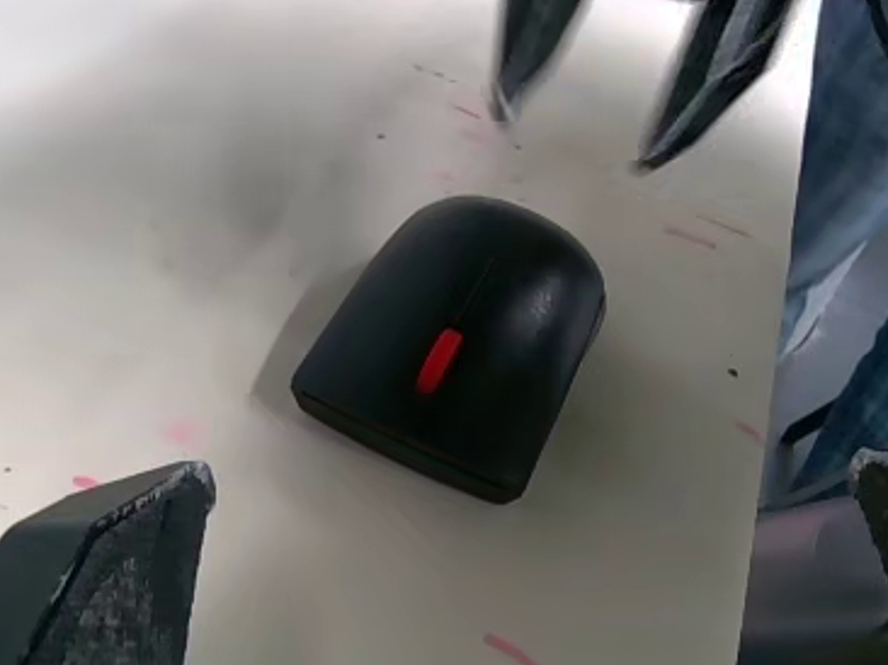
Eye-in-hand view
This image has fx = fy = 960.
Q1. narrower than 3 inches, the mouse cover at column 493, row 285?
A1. Yes.

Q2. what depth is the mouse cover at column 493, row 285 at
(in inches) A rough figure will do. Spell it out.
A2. Ten inches.

